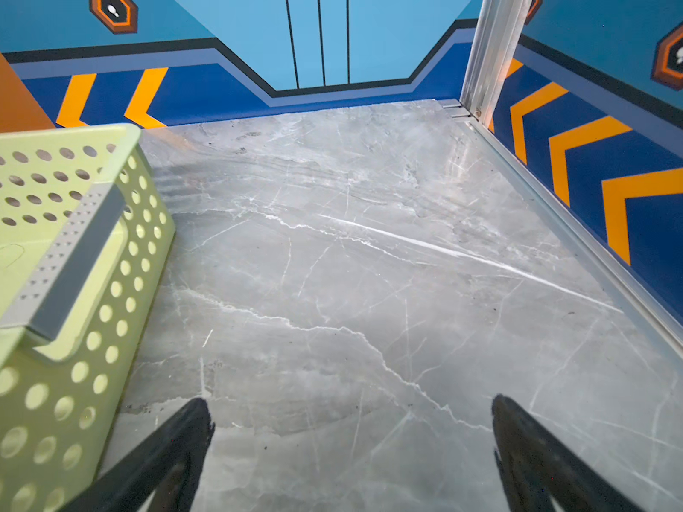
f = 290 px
**Question:** In terms of distance to the camera, which is greater: the surface at (642, 173) or the surface at (177, 129)?
**Answer:** surface at (177, 129)

**Question:** From this vantage point, how far off is the surface at (345, 250)? (in inches) Roughly is fine. Number only.
**Answer:** 9

**Question:** From where this photo was taken, how far away is the surface at (280, 17)? (in inches) Roughly is fine. Number only.
**Answer:** 14

**Question:** From where this photo was taken, how far away is the surface at (637, 475)? (in inches) Roughly is fine. Number only.
**Answer:** 5

**Question:** In terms of distance from the camera, by what margin does the surface at (483, 356) exceed the surface at (10, 462)? (in inches) Roughly is fine. Number only.
**Answer:** 3

